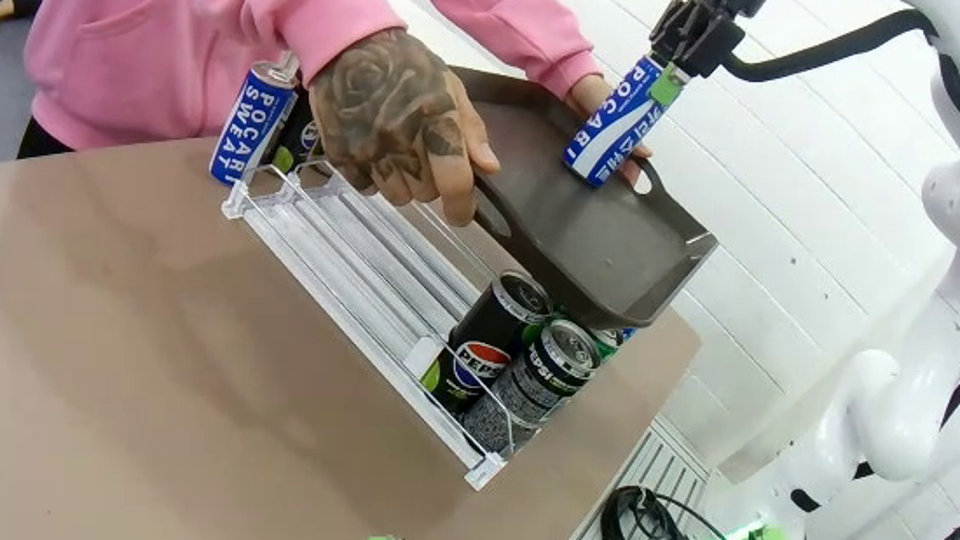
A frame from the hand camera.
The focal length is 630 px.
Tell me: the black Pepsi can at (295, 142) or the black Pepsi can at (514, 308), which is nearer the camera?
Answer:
The black Pepsi can at (514, 308) is closer.
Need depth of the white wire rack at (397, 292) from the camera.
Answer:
Looks like 660 millimetres.
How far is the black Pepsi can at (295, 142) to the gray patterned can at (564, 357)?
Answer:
Just about 402 millimetres.
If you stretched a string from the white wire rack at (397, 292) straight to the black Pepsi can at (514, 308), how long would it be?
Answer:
That's roughly 200 millimetres.
